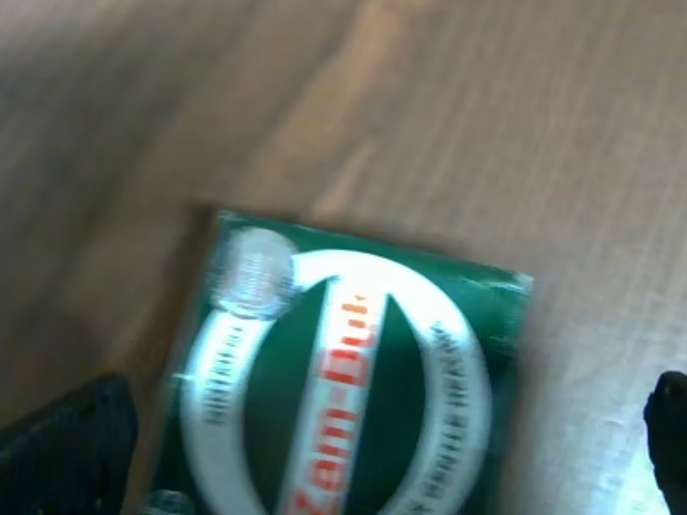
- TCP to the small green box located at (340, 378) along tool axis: 9 millimetres
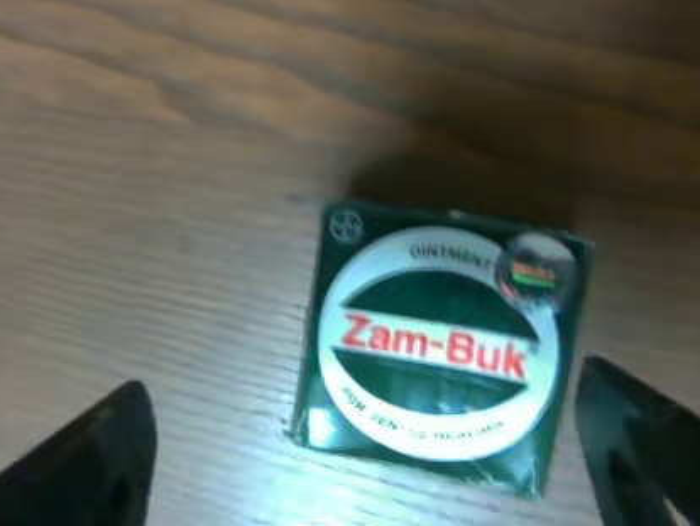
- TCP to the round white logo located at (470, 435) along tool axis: 23 millimetres
